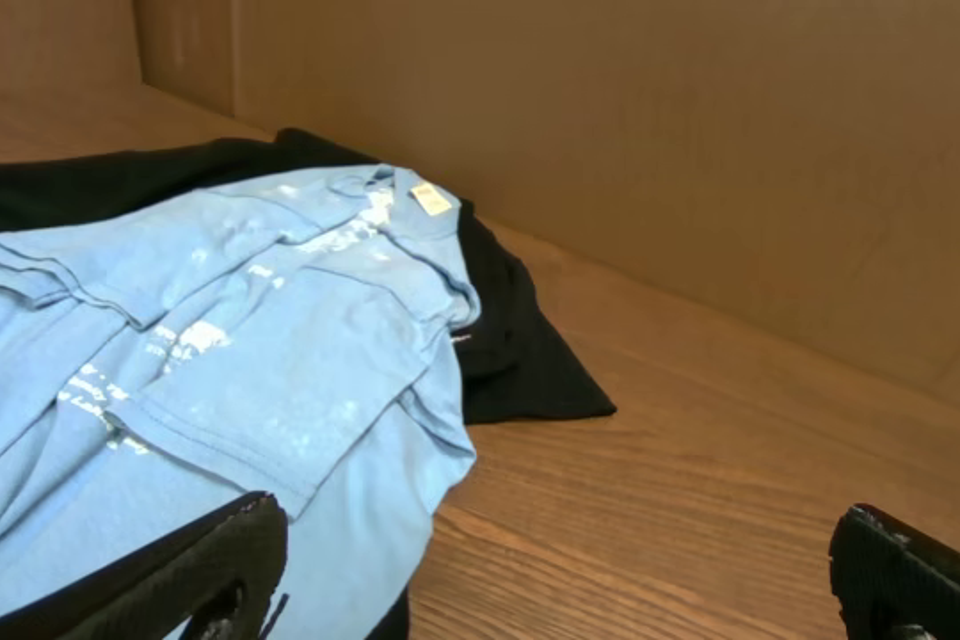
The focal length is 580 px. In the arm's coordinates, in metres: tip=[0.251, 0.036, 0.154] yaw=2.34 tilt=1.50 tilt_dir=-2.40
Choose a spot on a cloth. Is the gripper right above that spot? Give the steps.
Cloth: pixel (264, 301)
Going straight down, the gripper lands: below the picture
Gap right in the picture ≈ -0.135 m
Gap up in the picture ≈ 0.228 m
Picture right, in the arm's axes = (cos(yaw), sin(yaw)) = (cos(2.34), sin(2.34)) = (-0.696, 0.718)
Picture up, in the arm's axes = (-sin(yaw), cos(yaw)) = (-0.718, -0.696)
Move = gap right · picture right + gap up · picture up = -0.135 · (-0.696, 0.718) + 0.228 · (-0.718, -0.696) = (-0.070, -0.256) m
Target = tip + move = (0.251, 0.036) + (-0.070, -0.256) = (0.181, -0.220) m
Length of the move = √((-0.070)² + (-0.256)²) = 0.265 m
Lined up (within 0.02 m)? 0.265 ≥ 0.02, so no
